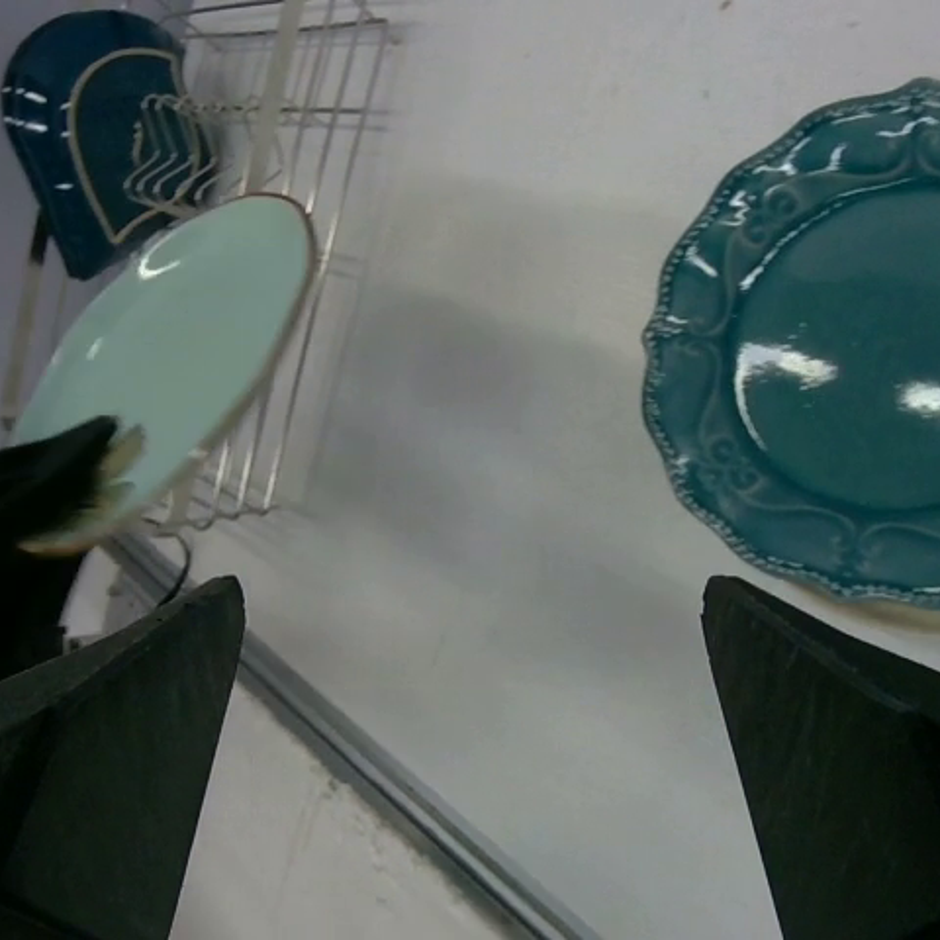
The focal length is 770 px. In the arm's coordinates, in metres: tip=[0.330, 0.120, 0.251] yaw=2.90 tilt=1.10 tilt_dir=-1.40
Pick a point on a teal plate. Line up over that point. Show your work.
Teal plate: at (872, 402)
Where the gripper would land: (826, 574)
Gap right in the picture ~ 0.033 m
Gap up in the picture ~ 0.070 m
Picture right, in the arm's axes = (cos(yaw), sin(yaw)) = (cos(2.90), sin(2.90)) = (-0.971, 0.239)
Picture up, in the arm's axes = (-sin(yaw), cos(yaw)) = (-0.239, -0.971)
Move = gap right * picture right + gap up * picture up = 0.033 * (-0.971, 0.239) + 0.070 * (-0.239, -0.971) = (-0.049, -0.060) m
Goal = tip + move = (0.330, 0.120) + (-0.049, -0.060) = (0.281, 0.060) m
Length of the move = sqrt((-0.049)**2 + (-0.060)**2) = 0.077 m
Lined up before moving (within 0.02 m)? 0.077 >= 0.02, so no
